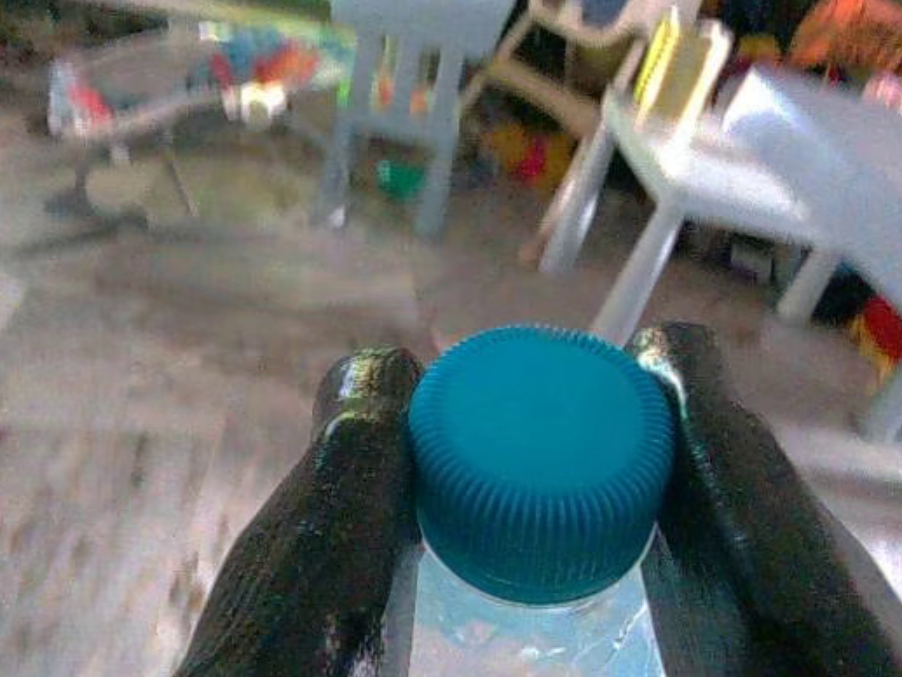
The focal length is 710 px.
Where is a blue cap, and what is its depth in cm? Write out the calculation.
Position in the image: (541, 430)
Edge pixels: (540, 328), (540, 602)
Size in pixels = 602 − 328 = 274 px
Actual size ≈ 3.2 cm
Depth = focal length × actual size / size in pixels = 710 × 3.2 / 274 = 8.3 cm
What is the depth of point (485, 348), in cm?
8.7
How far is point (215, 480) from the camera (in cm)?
100.2
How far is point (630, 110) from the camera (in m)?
1.375
